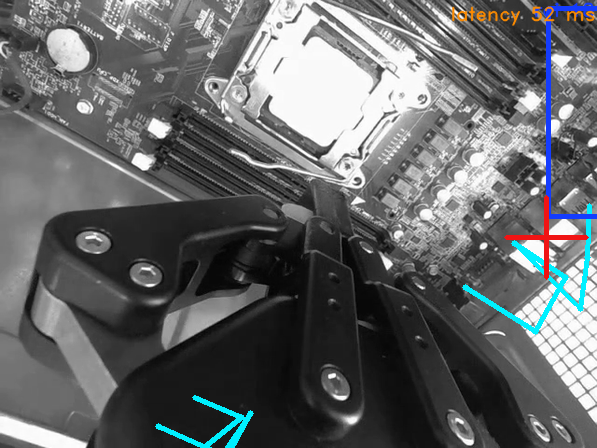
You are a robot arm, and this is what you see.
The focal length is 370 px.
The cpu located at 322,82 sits 19 centimeters from the camera.
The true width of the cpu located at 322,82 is 5 centimeters.
